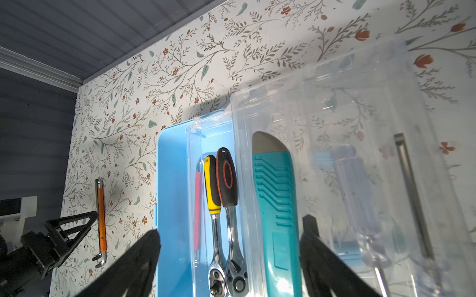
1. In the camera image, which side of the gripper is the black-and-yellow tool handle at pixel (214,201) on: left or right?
left
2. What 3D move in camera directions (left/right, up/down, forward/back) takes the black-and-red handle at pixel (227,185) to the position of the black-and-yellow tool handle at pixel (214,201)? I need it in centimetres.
1.6 cm to the left, 2.0 cm down, 0.8 cm forward
